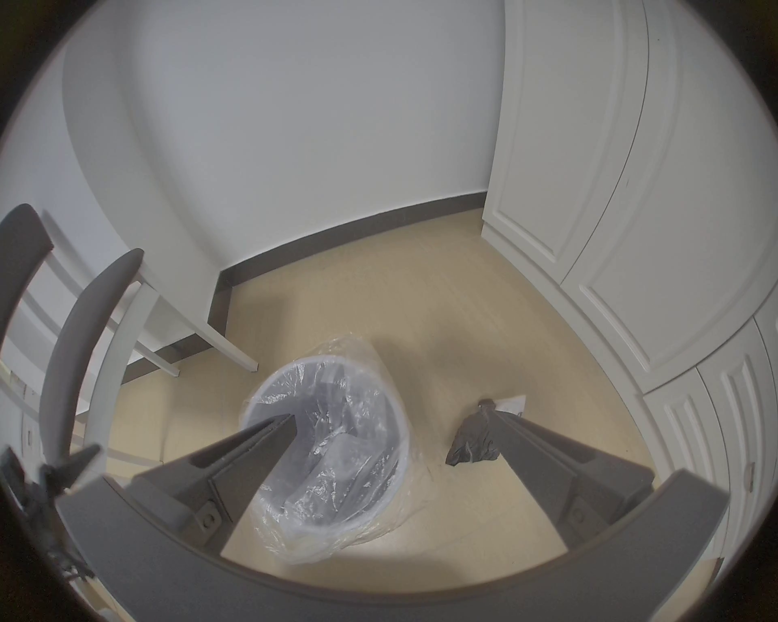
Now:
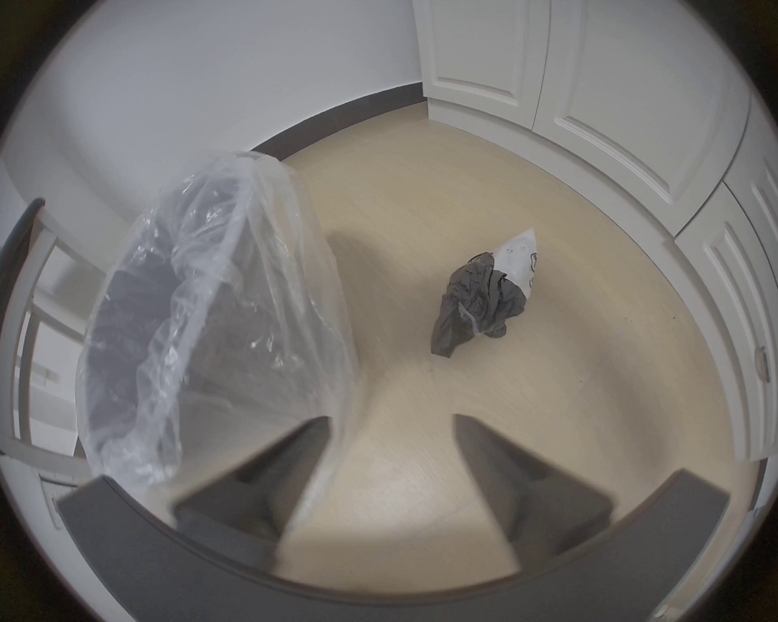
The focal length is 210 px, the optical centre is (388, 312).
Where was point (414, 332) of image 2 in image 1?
[435, 440]
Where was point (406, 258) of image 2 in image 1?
[440, 385]
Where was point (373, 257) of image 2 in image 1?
[418, 378]
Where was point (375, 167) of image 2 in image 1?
[431, 287]
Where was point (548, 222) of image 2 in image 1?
[546, 371]
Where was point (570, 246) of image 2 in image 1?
[557, 393]
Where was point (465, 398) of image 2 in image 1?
[456, 486]
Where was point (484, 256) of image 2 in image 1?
[488, 408]
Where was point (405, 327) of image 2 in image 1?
[430, 435]
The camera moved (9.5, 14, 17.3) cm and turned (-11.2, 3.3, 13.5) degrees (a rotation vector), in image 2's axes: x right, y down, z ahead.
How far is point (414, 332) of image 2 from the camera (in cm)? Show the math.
Match in image 1: (435, 440)
Lens distortion: too large to triangulate
Estimated depth ~ 29.0 cm
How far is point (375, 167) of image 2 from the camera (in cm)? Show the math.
Match in image 1: (431, 287)
Lens distortion: too large to triangulate
Estimated depth ~ 47.5 cm
